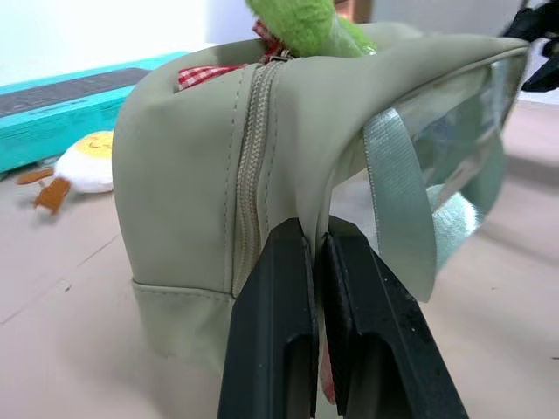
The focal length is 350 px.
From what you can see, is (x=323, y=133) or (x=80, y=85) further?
(x=80, y=85)

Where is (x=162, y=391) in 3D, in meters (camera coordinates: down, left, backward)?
(0.098, 0.063, -0.185)

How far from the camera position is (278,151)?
99 mm

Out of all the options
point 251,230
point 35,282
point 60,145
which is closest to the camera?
point 251,230

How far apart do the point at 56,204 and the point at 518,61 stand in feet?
1.04

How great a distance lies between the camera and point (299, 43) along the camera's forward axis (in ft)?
0.40

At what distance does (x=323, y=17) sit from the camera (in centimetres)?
11.7

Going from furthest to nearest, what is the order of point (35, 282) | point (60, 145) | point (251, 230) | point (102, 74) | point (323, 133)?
1. point (102, 74)
2. point (60, 145)
3. point (35, 282)
4. point (251, 230)
5. point (323, 133)

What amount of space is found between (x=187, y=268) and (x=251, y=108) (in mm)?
63

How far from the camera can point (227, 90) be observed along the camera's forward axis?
103 millimetres

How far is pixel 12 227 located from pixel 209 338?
0.885 ft

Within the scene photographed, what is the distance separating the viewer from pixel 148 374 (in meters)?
0.19

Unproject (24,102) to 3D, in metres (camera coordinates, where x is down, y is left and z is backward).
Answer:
(-0.120, 0.281, -0.374)

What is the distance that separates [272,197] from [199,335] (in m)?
0.07

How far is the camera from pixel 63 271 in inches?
10.19

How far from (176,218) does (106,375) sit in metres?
0.13

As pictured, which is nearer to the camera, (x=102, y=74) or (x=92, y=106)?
(x=92, y=106)

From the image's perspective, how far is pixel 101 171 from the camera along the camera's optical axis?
0.981 ft

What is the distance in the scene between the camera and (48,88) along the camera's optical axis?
413 mm

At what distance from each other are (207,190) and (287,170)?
3.1cm

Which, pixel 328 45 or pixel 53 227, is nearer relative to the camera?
pixel 328 45

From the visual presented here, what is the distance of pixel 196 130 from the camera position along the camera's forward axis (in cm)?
10.9

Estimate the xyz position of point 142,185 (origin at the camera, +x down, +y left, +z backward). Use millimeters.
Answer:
(-9, 49, -124)
